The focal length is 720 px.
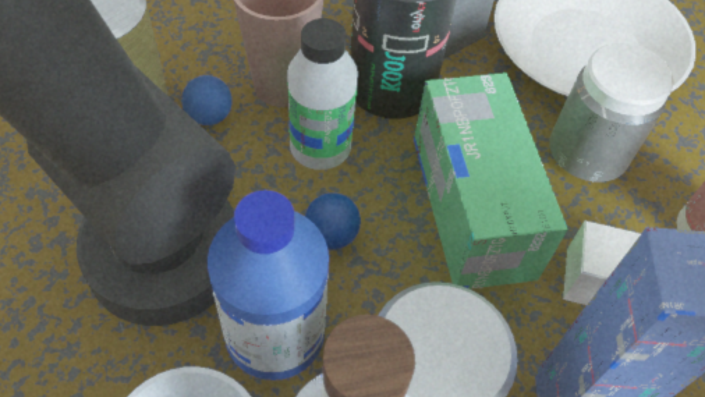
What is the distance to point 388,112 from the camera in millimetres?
574

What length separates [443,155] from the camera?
1.616 ft

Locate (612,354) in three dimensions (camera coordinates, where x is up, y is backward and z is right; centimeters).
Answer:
(-7.3, -35.1, 12.3)

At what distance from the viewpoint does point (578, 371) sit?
39.6cm

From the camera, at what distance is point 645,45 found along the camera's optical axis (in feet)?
2.100

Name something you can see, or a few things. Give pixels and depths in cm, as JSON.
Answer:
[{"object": "bottle", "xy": [322, 96], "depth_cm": 48.5}, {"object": "box", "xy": [649, 332], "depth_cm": 31.6}, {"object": "ball", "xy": [335, 219], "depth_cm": 49.0}]

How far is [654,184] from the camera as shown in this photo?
0.566 m

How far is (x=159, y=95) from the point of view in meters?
0.403

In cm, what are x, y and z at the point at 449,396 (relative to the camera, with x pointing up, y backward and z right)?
(-9.5, -35.6, 4.6)

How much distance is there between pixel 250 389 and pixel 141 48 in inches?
9.77

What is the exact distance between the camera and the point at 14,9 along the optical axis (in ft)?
0.822

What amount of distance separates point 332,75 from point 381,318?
26.5 cm

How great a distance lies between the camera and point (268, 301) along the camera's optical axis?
0.377m
